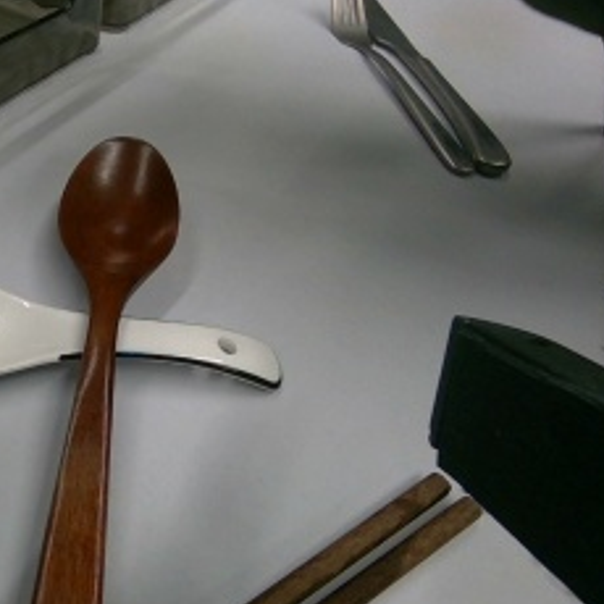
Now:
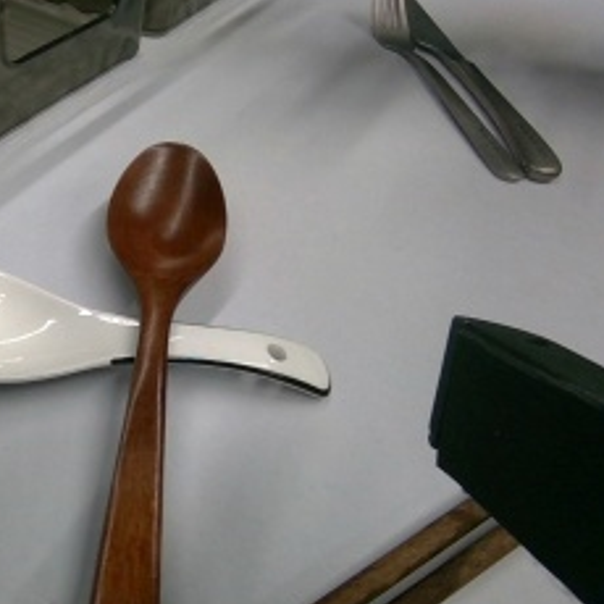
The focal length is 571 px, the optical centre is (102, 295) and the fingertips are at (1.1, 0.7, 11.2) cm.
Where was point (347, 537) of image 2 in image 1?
[295, 528]
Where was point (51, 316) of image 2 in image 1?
out of view
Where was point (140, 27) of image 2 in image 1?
[99, 22]
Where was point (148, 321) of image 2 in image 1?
[97, 316]
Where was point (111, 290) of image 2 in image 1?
[61, 285]
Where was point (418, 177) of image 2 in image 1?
[373, 171]
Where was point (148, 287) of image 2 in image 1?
[98, 282]
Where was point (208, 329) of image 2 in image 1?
[160, 324]
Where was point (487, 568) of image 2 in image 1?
[429, 555]
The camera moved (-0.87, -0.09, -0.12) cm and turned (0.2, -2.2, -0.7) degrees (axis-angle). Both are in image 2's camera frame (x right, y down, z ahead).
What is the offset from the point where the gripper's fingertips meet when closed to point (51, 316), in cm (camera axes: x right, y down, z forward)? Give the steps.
Match in image 1: out of view, so can't triangulate
Depth ~ 17.6 cm
Right of the camera = (x - centre x) * depth / focal length = (51 - 102) * 17.6 / 571 = -1.6 cm
Down from the camera = (y - centre y) * depth / focal length = (316 - 295) * 17.6 / 571 = 0.6 cm
Offset = (right, down, depth) - fingertips = (-1.6, 0.6, 17.6) - (1.1, 0.7, 11.2) = (-2.7, -0.1, 6.4) cm
Between the fingers? no
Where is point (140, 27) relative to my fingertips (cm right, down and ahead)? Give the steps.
Match in image 1: (99, 22)
Lens distortion: small
Corrected for the turn = (99, 22) rotated by (-0.2, 2.2, 0.7) degrees = (124, 24)
Disparity in x = 124 - 140 = -16 px
Pixels from centre = 124 - 102 = 22 px
Depth = (focal length * move right - pixels from centre * move ahead) / disparity = (571 * (-0.87) - 22 * (-0.12)) / (-16) = (-496.77 - (-2.64)) / (-16) = -494.13 / (-16) = 30.9 cm
Right of the camera = (x - centre x) * depth / focal length = (140 - 102) * 30.9 / 571 = 2.1 cm
Down from the camera = (y - centre y) * depth / focal length = (27 - 295) * 30.9 / 571 = -14.5 cm
Offset = (right, down, depth) - fingertips = (2.1, -14.5, 30.9) - (1.1, 0.7, 11.2) = (1.0, -15.2, 19.7) cm
Between the fingers? no
